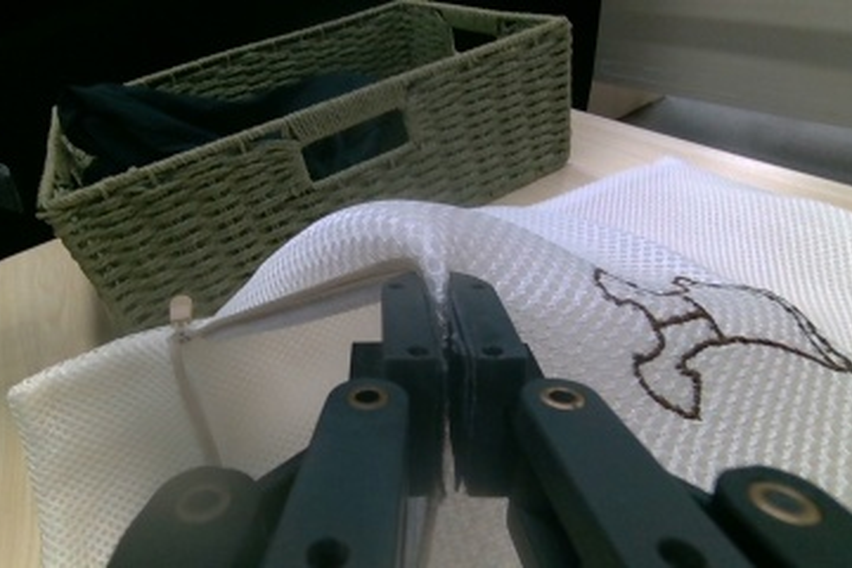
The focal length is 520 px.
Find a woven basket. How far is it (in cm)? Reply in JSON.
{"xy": [169, 230], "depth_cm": 31.9}
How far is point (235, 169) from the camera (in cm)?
32.1
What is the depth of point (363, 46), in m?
0.562
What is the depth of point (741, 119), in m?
1.355
